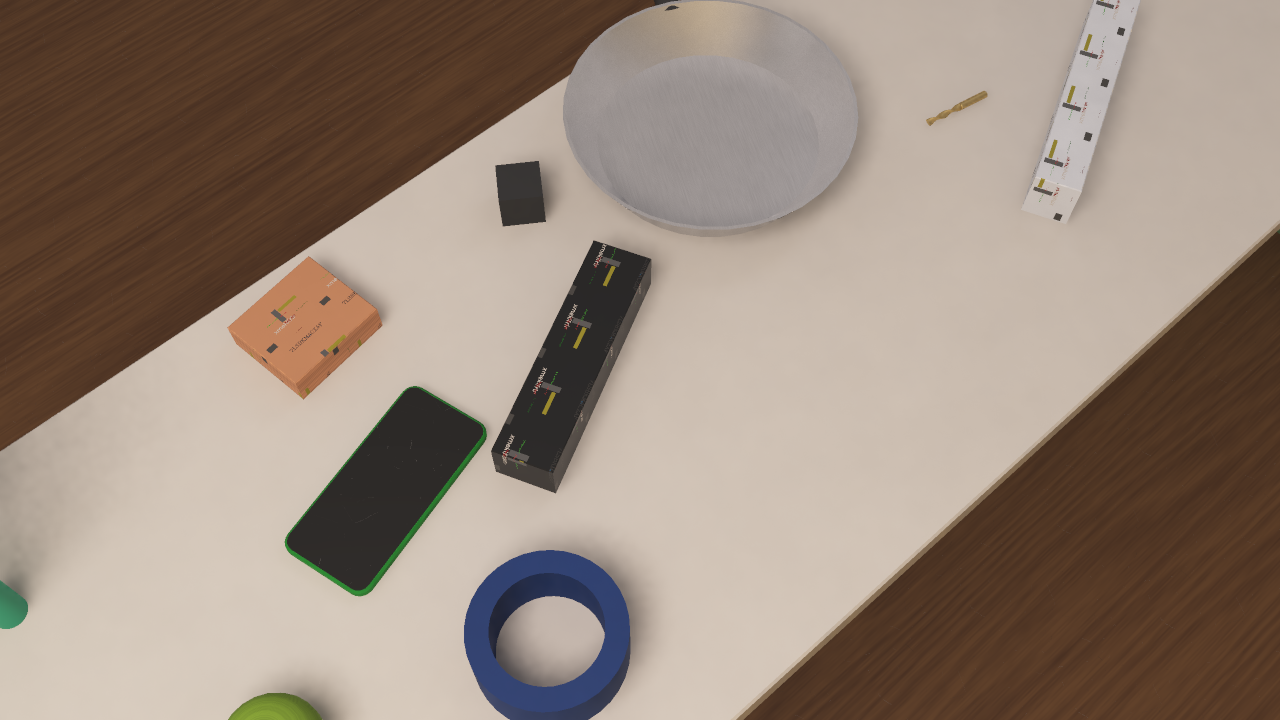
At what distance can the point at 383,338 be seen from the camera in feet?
3.30

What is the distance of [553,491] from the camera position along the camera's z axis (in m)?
0.94

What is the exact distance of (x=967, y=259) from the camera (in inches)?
40.96

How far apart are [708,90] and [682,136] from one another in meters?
0.06

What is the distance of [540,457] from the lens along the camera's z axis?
3.007 feet

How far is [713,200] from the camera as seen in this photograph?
1064 mm

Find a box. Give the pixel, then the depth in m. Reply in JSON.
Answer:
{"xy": [1080, 110], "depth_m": 1.056}

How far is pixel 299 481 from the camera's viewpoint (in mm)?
949

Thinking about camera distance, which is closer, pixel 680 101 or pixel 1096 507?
pixel 680 101

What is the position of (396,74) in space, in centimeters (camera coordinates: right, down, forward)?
(-40.8, -47.8, 217.8)

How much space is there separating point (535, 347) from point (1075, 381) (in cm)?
41.2

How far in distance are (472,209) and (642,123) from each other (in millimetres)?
163

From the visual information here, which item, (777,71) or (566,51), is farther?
(566,51)

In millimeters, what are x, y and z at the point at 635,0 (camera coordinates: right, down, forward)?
(-8, -624, 2258)

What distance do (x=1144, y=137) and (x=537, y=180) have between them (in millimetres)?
514

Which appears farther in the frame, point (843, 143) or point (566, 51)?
point (566, 51)

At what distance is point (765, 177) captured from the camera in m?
1.07

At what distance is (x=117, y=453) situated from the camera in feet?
3.15
